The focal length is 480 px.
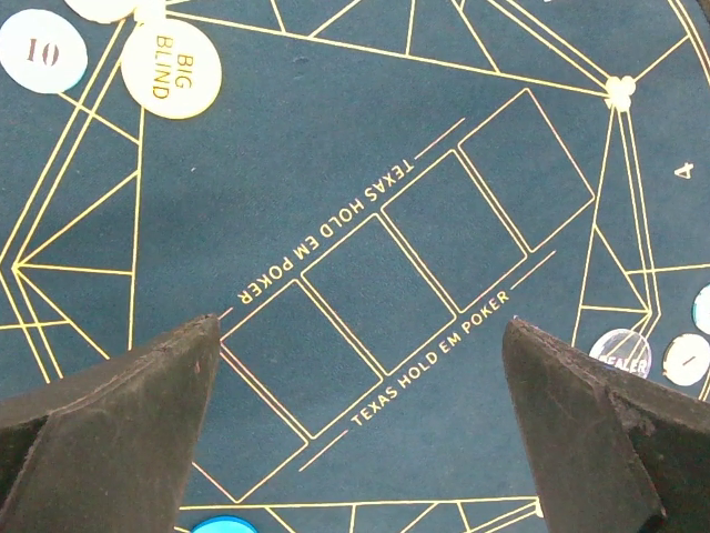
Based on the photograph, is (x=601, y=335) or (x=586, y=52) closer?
(x=586, y=52)

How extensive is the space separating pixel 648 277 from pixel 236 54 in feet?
1.025

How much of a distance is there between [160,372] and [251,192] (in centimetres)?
18.3

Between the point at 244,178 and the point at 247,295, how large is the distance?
6.9 centimetres

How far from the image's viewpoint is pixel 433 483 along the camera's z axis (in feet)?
1.081

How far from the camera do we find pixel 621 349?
33.9 centimetres

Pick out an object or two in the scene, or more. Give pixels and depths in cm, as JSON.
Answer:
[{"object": "big blind button", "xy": [171, 69], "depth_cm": 25.8}, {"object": "dealer button", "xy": [620, 353], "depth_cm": 33.9}]

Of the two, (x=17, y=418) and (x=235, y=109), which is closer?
(x=17, y=418)

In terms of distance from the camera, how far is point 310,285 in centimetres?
29.3

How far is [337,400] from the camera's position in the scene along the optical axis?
0.307 meters

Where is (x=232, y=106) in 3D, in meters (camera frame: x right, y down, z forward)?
(-0.068, -0.090, 0.270)

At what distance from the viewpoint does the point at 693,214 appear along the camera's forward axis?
13.34 inches

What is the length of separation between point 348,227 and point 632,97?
0.212 m

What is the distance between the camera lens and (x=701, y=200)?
1.110 ft

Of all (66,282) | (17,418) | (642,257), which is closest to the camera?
(17,418)

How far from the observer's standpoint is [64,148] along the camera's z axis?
257 millimetres

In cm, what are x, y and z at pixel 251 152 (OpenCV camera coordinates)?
(-5.9, -6.5, 27.6)

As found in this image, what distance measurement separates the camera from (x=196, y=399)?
0.438 ft
